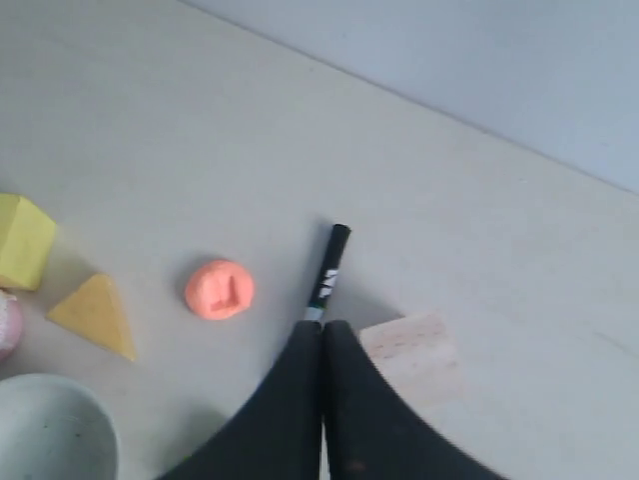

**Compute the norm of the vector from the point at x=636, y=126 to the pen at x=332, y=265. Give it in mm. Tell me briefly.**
Somewhere around 266 mm.

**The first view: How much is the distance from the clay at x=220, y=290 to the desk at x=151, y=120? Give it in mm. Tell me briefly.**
Roughly 185 mm in a straight line.

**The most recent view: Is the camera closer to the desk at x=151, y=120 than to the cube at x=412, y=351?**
no

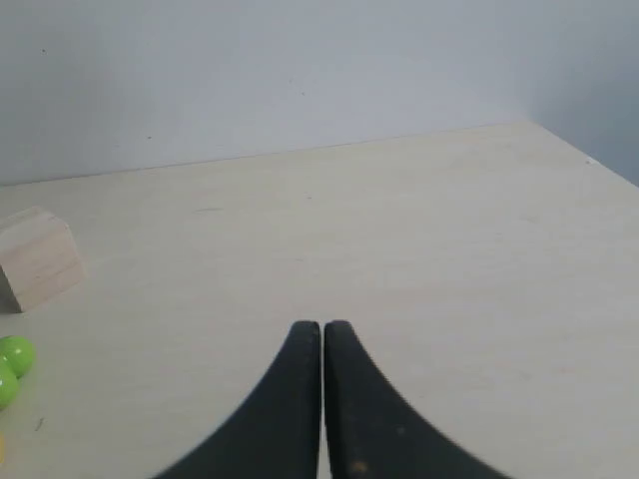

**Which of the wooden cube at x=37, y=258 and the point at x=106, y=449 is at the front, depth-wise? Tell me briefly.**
the point at x=106, y=449

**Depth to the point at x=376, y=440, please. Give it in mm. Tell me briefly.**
Estimated at 69 mm.

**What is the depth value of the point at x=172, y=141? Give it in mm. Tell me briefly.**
Approximately 670 mm.

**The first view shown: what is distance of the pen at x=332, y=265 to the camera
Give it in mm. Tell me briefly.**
Depth: 410 mm.

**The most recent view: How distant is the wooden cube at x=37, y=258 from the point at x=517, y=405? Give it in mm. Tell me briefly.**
About 394 mm.

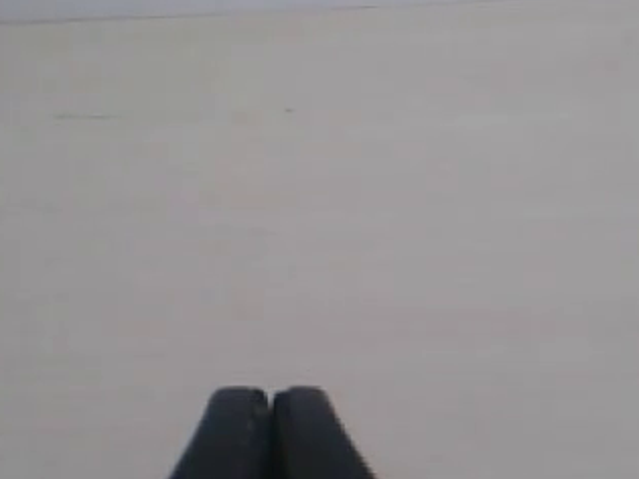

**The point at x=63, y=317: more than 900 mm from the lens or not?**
no

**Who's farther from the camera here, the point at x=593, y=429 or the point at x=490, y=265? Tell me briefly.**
That's the point at x=490, y=265.

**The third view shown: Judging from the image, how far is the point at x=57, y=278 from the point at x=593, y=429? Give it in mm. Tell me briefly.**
It comes to 229 mm.

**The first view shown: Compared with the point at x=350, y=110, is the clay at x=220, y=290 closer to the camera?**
yes

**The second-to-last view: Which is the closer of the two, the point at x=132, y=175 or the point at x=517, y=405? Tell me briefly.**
The point at x=517, y=405 is closest.

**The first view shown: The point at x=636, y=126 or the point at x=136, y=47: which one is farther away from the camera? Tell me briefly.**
I think the point at x=136, y=47.

